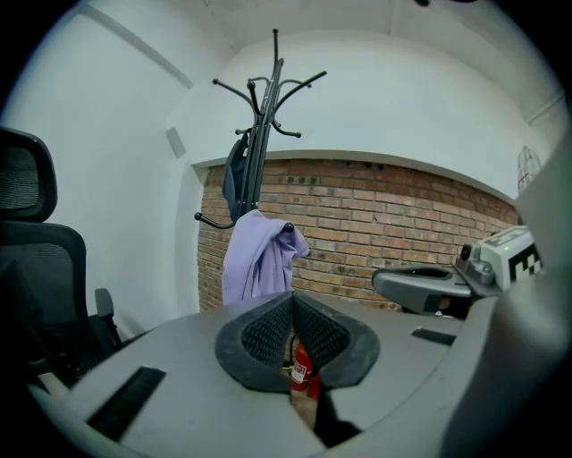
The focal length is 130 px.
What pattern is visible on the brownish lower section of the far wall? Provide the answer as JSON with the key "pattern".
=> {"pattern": "brick"}
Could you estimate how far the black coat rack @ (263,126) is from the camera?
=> 33.6 centimeters
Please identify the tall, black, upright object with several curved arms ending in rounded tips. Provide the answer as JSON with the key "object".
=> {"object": "coat rack"}
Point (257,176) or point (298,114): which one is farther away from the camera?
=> point (298,114)
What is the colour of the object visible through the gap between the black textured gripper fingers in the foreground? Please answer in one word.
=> Red
